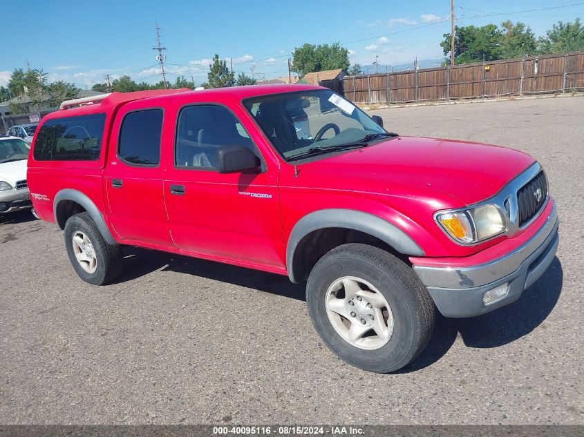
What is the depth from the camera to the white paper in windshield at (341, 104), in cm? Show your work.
Edge pixels: (330, 95), (353, 111)
Real size across the view ≈ 25.8 cm
Size in pixels = √((353 − 330)² + (111 − 95)²) = 28 px
Focal length ≈ 460 px
Distance = focal length × real size / size in pixels = 460 × 25.8 / 28 = 423.9 cm
